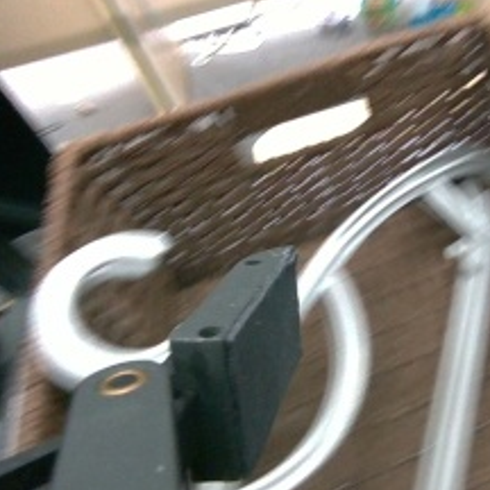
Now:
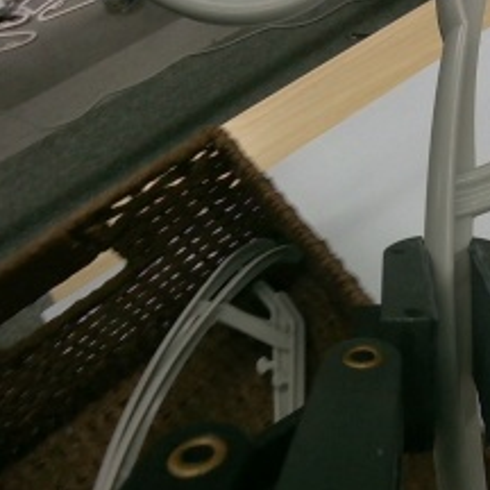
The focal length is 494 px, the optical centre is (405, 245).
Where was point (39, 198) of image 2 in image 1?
hidden
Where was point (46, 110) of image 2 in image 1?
hidden
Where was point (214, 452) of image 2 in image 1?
on the gripper
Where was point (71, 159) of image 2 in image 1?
hidden
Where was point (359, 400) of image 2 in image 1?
on the gripper
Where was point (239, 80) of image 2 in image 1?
hidden
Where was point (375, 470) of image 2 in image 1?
on the gripper
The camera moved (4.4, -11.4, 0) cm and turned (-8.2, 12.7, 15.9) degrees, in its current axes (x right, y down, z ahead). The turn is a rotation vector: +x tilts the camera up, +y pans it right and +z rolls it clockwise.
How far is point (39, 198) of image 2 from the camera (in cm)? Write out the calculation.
Match in image 1: hidden, so can't triangulate
Depth by eye: about 135.7 cm
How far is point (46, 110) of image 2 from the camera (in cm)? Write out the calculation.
Match in image 1: hidden, so can't triangulate
Depth by eye: about 153.3 cm
